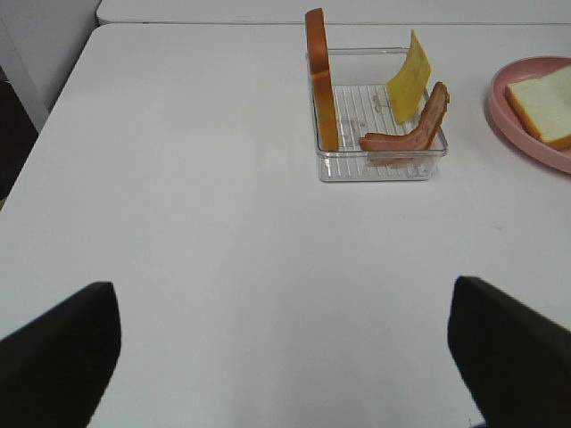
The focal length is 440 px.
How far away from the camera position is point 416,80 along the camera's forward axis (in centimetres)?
52.3

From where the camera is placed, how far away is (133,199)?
46.2 centimetres

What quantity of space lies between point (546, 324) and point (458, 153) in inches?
17.81

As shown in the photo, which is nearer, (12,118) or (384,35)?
(12,118)

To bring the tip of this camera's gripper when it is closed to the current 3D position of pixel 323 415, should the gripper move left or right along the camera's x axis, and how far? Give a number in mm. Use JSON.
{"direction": "right", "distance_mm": 29}

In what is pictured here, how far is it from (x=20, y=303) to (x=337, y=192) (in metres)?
0.314

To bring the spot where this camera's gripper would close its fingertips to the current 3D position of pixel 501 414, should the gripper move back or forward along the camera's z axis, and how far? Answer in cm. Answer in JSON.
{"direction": "back", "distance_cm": 2.3}

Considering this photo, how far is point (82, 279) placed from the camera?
15.71 inches

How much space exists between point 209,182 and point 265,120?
0.120 meters

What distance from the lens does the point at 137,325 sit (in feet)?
1.219

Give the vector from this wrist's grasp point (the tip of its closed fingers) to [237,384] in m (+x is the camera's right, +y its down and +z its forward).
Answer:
(-0.035, 0.115, 0.220)

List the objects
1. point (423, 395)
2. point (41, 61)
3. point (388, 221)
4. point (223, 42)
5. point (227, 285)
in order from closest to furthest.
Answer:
point (423, 395) → point (227, 285) → point (388, 221) → point (41, 61) → point (223, 42)

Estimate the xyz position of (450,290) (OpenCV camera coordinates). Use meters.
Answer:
(0.149, 0.086, 0.398)

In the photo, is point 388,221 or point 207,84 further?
point 207,84

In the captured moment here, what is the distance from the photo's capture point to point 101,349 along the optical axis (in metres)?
0.109

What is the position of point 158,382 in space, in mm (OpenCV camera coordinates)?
(-96, 145, 342)

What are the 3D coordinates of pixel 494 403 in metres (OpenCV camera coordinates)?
(0.048, 0.047, 0.100)

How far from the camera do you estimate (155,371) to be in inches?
13.66

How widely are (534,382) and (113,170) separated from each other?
0.471 metres

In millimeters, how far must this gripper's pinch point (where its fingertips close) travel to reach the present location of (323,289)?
282

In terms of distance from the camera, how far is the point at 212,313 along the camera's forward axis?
1.243ft

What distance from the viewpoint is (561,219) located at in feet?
1.483

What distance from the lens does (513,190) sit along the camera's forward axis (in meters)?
0.477

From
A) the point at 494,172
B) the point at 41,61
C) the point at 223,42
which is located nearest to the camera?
the point at 494,172

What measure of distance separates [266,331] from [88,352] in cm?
27.9

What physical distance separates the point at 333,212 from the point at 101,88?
356 mm
